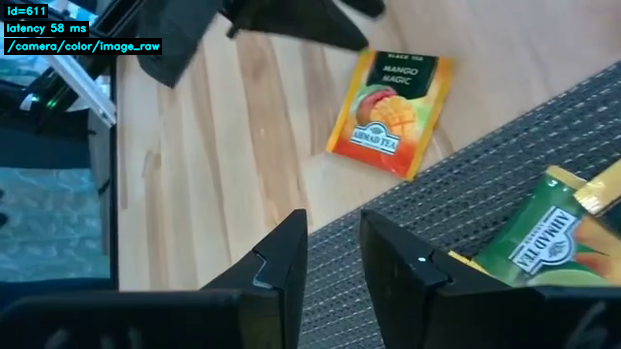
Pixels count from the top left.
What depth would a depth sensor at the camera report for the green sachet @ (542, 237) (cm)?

Around 14.3 centimetres

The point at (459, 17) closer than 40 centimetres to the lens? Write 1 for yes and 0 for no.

1

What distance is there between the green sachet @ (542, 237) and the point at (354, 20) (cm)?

Around 18.2 centimetres

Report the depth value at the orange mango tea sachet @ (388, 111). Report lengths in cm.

Around 20.0 centimetres

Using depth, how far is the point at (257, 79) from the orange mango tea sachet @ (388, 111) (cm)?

Around 13.3 centimetres

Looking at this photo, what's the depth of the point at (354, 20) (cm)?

Around 23.1 centimetres

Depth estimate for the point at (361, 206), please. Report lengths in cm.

Around 20.4 centimetres

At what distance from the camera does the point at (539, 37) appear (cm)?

Around 16.3 centimetres

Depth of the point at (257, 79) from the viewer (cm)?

Around 28.1 centimetres

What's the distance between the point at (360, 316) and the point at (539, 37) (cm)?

Around 18.4 centimetres

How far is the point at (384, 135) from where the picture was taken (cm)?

Around 19.9 centimetres

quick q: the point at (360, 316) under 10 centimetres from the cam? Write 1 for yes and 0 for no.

0

